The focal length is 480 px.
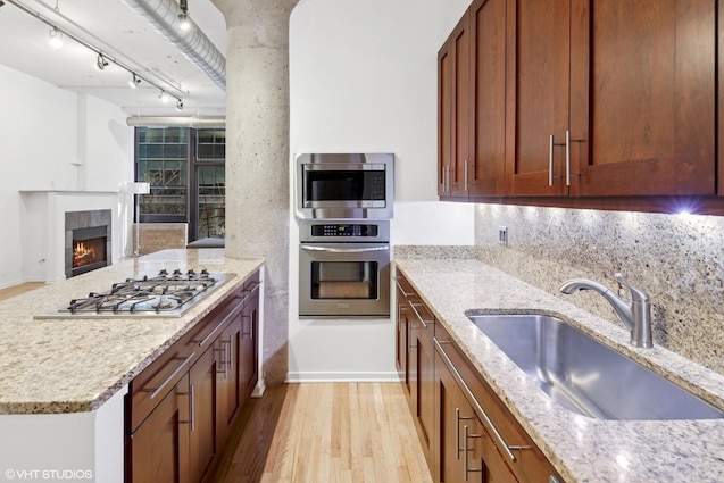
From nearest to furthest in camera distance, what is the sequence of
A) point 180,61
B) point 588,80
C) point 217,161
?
point 588,80, point 180,61, point 217,161

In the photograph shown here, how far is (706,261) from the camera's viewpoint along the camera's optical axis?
128 cm

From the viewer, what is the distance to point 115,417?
1.19 meters

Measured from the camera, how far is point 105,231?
829cm

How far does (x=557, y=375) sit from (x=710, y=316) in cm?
67

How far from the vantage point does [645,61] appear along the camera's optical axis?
42.8 inches

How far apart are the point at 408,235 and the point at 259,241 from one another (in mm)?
1090

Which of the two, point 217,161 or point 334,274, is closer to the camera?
point 334,274

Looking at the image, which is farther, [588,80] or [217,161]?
[217,161]

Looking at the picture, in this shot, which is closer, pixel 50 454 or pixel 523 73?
pixel 50 454

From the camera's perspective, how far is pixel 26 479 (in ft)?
3.49

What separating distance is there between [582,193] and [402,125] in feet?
7.62

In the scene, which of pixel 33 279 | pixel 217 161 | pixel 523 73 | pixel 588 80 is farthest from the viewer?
pixel 217 161

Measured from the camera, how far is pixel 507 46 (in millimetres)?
1991

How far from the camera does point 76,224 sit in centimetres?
747

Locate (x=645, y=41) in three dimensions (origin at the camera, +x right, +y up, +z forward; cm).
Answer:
(64, 45, 108)

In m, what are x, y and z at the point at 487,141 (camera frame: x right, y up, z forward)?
(0.60, 0.48, 2.32)

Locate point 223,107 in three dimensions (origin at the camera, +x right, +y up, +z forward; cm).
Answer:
(-245, 237, 851)

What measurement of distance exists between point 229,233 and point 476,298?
2.05 meters

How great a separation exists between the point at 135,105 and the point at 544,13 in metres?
8.50

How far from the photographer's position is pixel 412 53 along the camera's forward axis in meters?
3.51

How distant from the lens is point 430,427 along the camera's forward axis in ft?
7.20

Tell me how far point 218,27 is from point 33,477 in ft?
15.1
